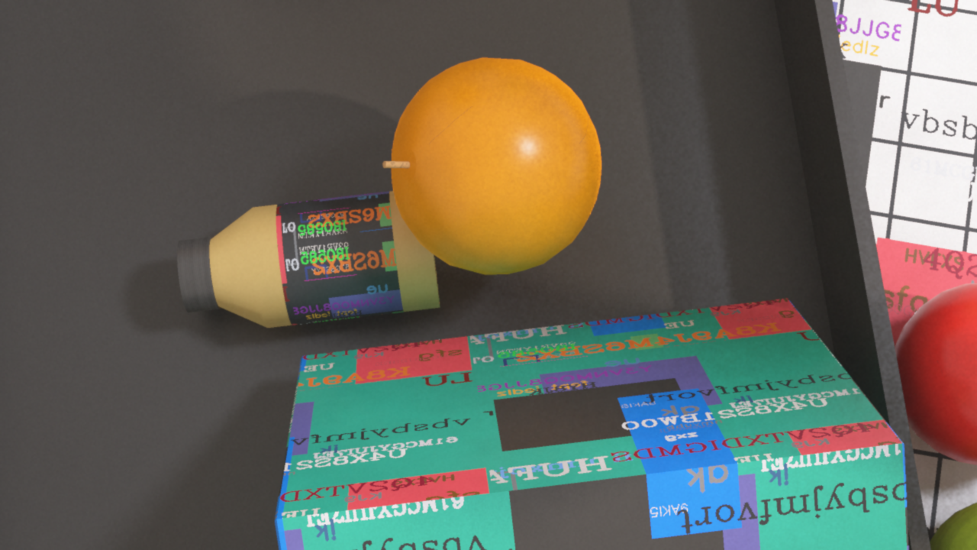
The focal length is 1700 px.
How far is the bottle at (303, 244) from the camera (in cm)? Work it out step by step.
Physical size ~ 4.9 cm
Edges: (298, 201), (312, 321)
Apparent size = sqrt((312 - 298)**2 + (321 - 201)**2) = 121 px
Depth = focal length * physical size / apparent size = 1700 * 4.9 / 121 = 68.8 cm
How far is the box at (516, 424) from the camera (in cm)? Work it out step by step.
Physical size ~ 20.9 cm
Edges: (290, 424), (888, 424)
Apparent size = 888 - 290 = 598 px
Depth = focal length * physical size / apparent size = 1700 * 20.9 / 598 = 59.4 cm
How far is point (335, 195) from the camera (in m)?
0.735
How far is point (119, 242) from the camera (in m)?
0.730
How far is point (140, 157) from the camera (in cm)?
73.9
